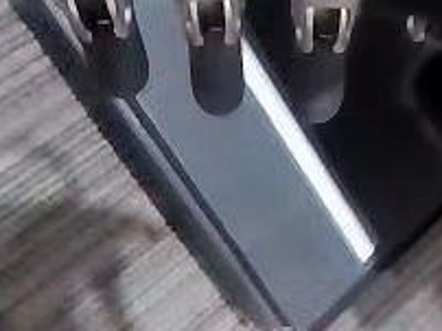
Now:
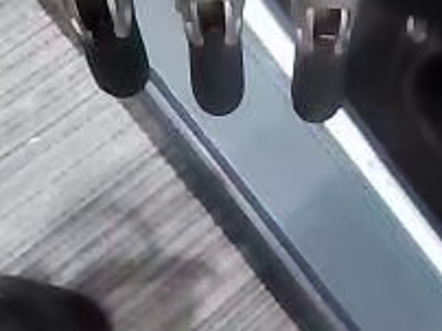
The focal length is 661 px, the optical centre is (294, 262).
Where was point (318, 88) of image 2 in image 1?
on the gripper
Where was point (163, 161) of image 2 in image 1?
out of view
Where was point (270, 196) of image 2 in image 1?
hidden
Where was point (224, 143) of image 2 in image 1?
out of view
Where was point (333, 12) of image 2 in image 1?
on the gripper
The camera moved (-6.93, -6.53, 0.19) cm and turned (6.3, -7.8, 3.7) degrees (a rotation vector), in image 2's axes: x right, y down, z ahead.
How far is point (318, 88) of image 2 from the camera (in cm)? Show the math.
In image 1: it moves with the camera, so can't triangulate
Depth ≈ 17.7 cm
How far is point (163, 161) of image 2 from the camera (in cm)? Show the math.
In image 1: out of view, so can't triangulate
Depth ≈ 58.7 cm
